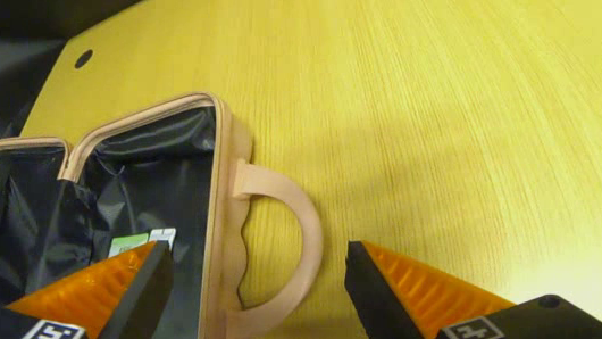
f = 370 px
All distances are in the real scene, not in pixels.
The distance separating point (312,302) and point (483,275) is roughly 13.3 centimeters.
From the look of it, point (128,39) is 57.1 centimeters from the camera.
Point (312,302) has a depth from the camera of 28.0 centimeters.
Point (116,192) lies at roughly 38.6 centimeters from the camera.
Looking through the camera, point (36,47) is about 64.3 centimeters away.
The real-world distance between point (470,201) and point (36,47) is approximately 90.7 centimeters.
